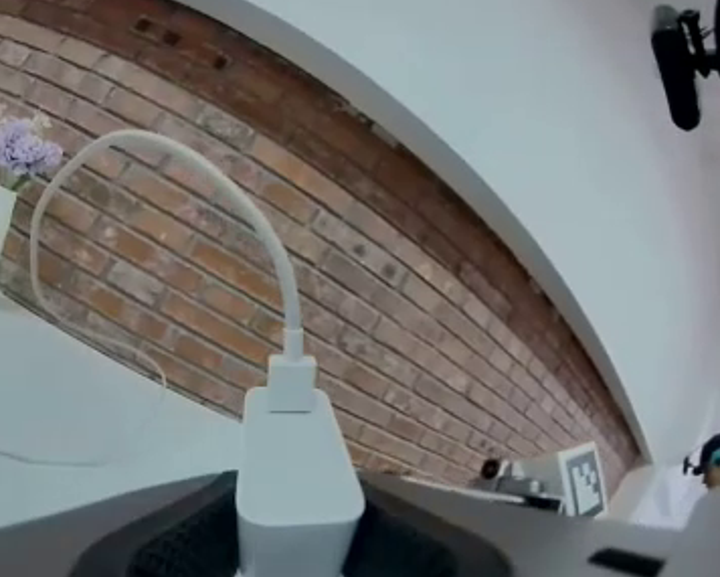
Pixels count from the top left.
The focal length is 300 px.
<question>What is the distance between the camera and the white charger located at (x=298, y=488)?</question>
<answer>I'd estimate 7.2 cm.</answer>
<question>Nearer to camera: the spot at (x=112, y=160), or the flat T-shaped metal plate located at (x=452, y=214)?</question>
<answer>I can't tell, because I don't see any flat T-shaped metal plate.</answer>
